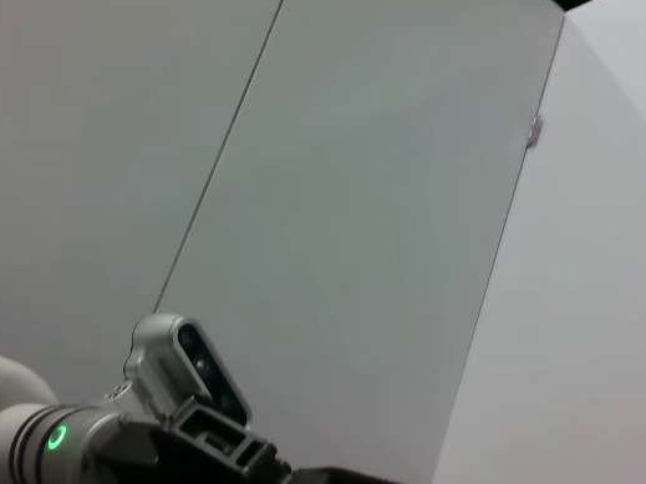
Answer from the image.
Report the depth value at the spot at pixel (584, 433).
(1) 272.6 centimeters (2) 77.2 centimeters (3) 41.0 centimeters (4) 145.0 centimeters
(2)
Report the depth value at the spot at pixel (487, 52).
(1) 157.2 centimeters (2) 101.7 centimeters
(2)
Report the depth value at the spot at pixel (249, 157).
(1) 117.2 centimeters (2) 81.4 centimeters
(2)
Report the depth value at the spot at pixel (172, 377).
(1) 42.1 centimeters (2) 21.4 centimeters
(1)
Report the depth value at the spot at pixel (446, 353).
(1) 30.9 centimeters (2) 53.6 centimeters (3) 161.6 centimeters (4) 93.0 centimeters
(4)
